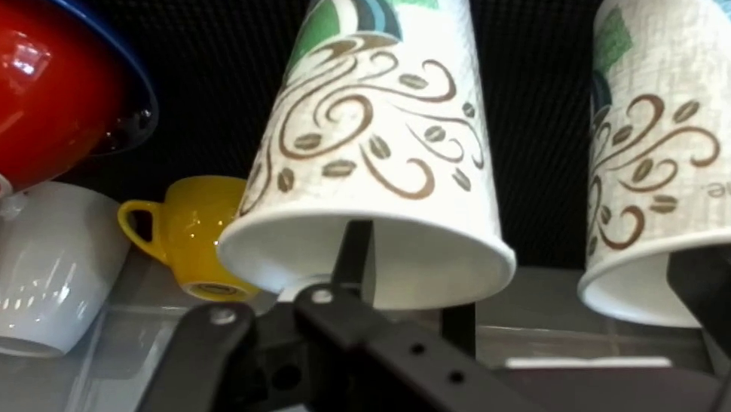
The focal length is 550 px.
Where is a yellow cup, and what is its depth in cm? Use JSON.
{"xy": [203, 237], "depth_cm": 33.7}
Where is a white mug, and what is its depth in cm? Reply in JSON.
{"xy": [48, 265], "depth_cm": 34.6}
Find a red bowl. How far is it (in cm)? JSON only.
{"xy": [26, 77], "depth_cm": 20.5}
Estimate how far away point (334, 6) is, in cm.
17.4
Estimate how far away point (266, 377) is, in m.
0.11
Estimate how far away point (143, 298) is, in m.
0.41
